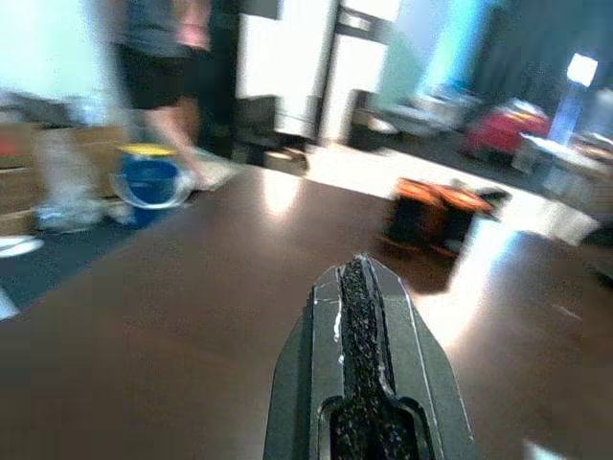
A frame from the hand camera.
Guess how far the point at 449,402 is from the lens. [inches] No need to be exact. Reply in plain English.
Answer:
The estimated depth of the point at 449,402 from the camera is 3 in.
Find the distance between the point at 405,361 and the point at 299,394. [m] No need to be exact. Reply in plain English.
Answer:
Straight-line distance, the point at 405,361 to the point at 299,394: 0.02 m.
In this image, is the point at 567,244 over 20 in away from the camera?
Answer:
Yes.
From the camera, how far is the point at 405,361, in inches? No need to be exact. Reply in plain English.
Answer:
The distance between the lens and the point at 405,361 is 3 in.
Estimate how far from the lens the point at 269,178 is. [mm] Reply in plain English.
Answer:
Relative to the camera, the point at 269,178 sits at a depth of 784 mm.
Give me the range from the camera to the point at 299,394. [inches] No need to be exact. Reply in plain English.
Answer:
In camera coordinates, the point at 299,394 has a depth of 3 in.
